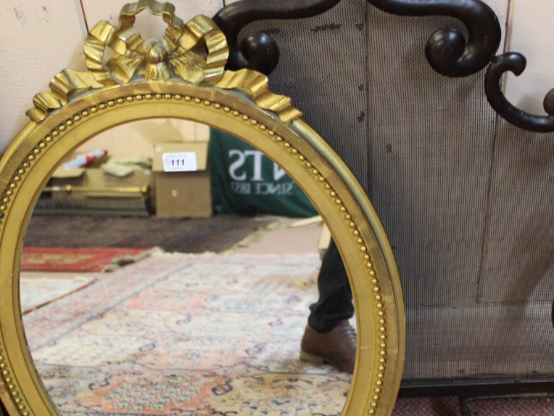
- How far back from the lens is the carved gilt bow knot located at x=157, y=61? Tell me briefly.
- Around 0.972 m.
- I'd like to know the distance between the mesh screen panel located at x=445, y=189 and the carved gilt bow knot located at x=157, y=61. Tell me briefly.
- 0.427 m or so.
